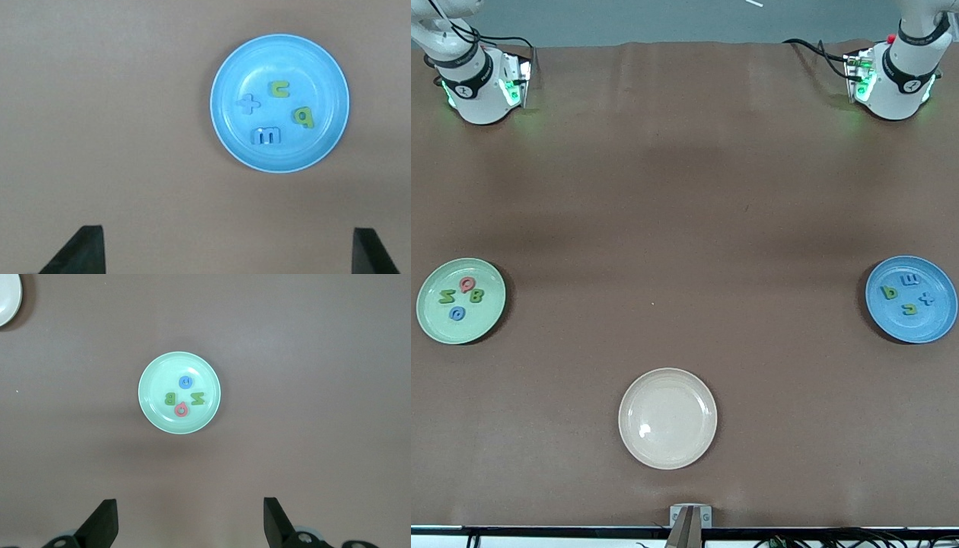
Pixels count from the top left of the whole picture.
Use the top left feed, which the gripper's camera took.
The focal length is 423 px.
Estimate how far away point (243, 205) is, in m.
0.63
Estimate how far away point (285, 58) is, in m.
0.62
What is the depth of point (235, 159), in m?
0.63
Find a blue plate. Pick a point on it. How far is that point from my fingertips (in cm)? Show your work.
Where the fingertips would meet: at (227, 252), depth ~ 16.4 cm
Blue plate: at (317, 61), depth ~ 61.5 cm
Forward = object depth - fingertip depth = 61.5 - 16.4 = 45.1 cm
Right of the fingertips ~ 10.1 cm
Down from the fingertips ~ -10.8 cm
Distance = sqrt(forward**2 + right**2 + down**2) = sqrt(45.1**2 + 10.1**2 + (-10.8)**2) = 47.5 cm
